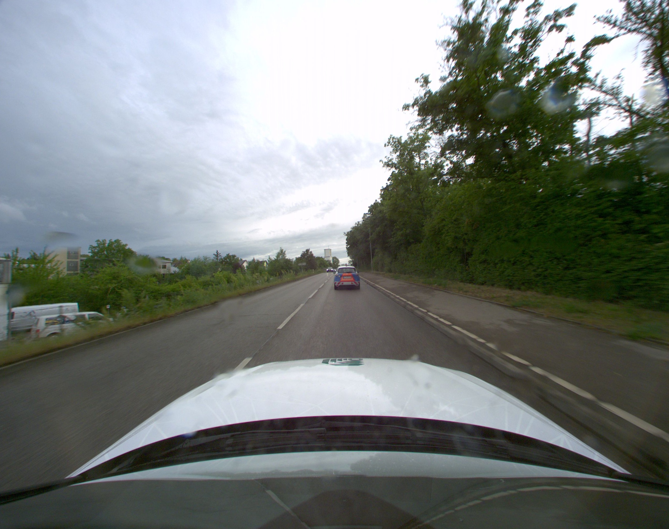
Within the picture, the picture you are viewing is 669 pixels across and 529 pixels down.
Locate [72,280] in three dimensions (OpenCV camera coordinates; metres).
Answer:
(-35.25, 2.33, 33.06)

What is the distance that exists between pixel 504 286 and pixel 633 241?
13.5ft

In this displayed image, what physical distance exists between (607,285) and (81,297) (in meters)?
48.1

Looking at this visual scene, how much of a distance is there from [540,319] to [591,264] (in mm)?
2832

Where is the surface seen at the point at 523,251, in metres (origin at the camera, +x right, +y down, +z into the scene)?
(6.61, -0.39, 8.98)

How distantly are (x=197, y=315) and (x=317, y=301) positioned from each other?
15.1 feet

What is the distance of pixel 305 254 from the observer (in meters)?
64.8

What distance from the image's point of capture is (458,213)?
14.7 m

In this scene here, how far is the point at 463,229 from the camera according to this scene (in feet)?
42.1

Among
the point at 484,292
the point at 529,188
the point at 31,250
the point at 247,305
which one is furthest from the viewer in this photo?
the point at 31,250

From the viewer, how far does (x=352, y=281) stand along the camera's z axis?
613 inches

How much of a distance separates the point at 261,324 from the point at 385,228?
26.1 meters

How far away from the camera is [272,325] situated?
6657mm

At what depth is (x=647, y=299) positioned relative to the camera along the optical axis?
5.42 metres

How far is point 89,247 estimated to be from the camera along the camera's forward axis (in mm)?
61376

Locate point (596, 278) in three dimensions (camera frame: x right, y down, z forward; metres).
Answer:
(6.55, 0.38, 6.37)

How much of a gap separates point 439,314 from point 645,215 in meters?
5.24

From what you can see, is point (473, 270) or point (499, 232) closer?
point (499, 232)

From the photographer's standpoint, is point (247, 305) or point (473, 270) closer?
point (247, 305)

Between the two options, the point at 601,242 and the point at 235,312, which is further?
the point at 235,312

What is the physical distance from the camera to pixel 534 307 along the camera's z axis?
6.37 metres

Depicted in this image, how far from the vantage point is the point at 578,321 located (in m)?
4.97

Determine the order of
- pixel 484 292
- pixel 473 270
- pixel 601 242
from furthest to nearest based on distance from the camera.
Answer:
pixel 473 270 > pixel 484 292 > pixel 601 242
